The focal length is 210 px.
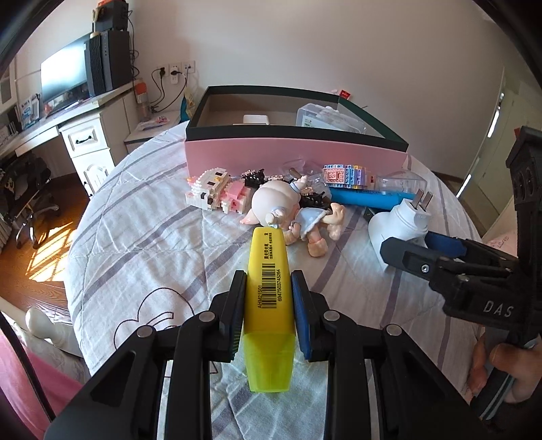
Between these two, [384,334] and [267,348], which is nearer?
[384,334]

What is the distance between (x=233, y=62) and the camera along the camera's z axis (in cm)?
99.8

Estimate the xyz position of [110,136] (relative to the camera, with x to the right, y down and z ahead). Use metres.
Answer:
(-0.762, -0.424, 0.746)

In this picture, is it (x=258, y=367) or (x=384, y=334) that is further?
(x=258, y=367)

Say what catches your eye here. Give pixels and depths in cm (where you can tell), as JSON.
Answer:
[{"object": "monitor", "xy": [64, 81]}, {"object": "doll", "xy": [281, 206], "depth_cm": 15.2}, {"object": "clear plastic case", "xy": [329, 118]}, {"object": "yellow highlighter", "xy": [269, 305], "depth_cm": 9.4}]

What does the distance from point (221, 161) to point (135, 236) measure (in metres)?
0.113

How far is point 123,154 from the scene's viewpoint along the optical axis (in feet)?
2.960

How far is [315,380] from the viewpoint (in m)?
0.093

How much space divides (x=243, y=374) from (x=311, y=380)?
0.130ft

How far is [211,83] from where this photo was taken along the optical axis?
42.30 inches

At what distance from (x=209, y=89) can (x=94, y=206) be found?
0.295 meters

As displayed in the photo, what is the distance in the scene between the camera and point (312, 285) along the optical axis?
0.456ft

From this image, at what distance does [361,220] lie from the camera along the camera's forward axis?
0.193 meters

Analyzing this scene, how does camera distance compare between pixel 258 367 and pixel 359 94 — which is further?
pixel 359 94

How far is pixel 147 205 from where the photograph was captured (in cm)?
17.6

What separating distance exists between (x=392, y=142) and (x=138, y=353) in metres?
0.301

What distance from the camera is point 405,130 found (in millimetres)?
1466

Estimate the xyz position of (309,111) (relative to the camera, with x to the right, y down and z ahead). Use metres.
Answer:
(0.054, -0.141, 0.234)
